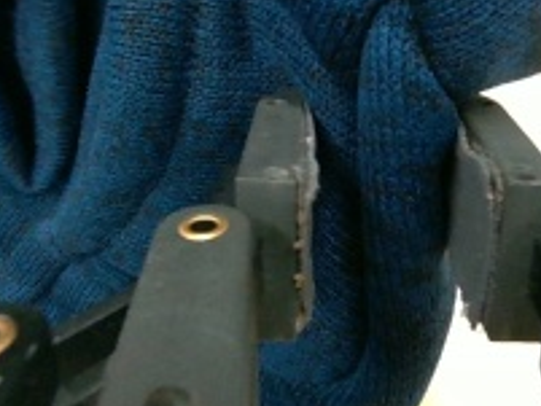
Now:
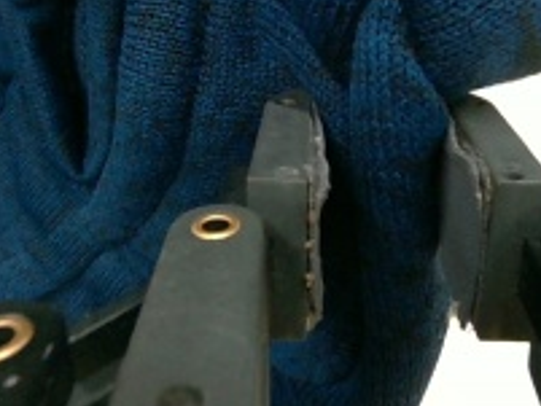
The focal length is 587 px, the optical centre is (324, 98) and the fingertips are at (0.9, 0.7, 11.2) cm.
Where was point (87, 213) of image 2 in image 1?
[53, 227]
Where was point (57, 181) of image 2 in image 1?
[9, 195]
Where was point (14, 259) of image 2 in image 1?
out of view
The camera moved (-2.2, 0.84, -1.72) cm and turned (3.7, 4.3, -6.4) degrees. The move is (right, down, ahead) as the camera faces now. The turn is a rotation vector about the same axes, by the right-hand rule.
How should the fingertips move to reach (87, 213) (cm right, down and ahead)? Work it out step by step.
In image 1: (53, 227)
Lens distortion: small
Corrected for the turn = (53, 227) rotated by (-3.7, -4.3, 6.4) degrees = (-23, 238)
Disparity in x = -23 - 87 = -110 px
Pixels from centre = -23 - 324 = -347 px
Depth = (focal length × move right - pixels from centre × move ahead) / disparity = (587 × (-2.2) - (-347) × (-1.72)) / (-110) = (-1291.4 - 596.84) / (-110) = -1888.24 / (-110) = 17.2 cm
Right of the camera = (x - centre x) × depth / focal length = (87 - 324) × 17.2 / 587 = -6.9 cm
Down from the camera = (y - centre y) × depth / focal length = (213 - 98) × 17.2 / 587 = 3.4 cm
From the fingertips = (right, down, depth) - fingertips = (-6.9, 3.4, 17.2) - (0.9, 0.7, 11.2) = (-7.8, 2.7, 6.0) cm
Would the fingertips close on that exact spot? no
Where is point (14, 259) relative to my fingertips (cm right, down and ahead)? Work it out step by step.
In image 1: out of view, so can't triangulate
Depth ≈ 17.1 cm
Right of the camera = (x - centre x) × depth / focal length = (14 - 324) × 17.1 / 587 = -9.0 cm
Down from the camera = (y - centre y) × depth / focal length = (259 - 98) × 17.1 / 587 = 4.7 cm
From the fingertips = (right, down, depth) - fingertips = (-9.0, 4.7, 17.1) - (0.9, 0.7, 11.2) = (-9.9, 4.0, 5.9) cm
Would the fingertips close on that exact spot? no
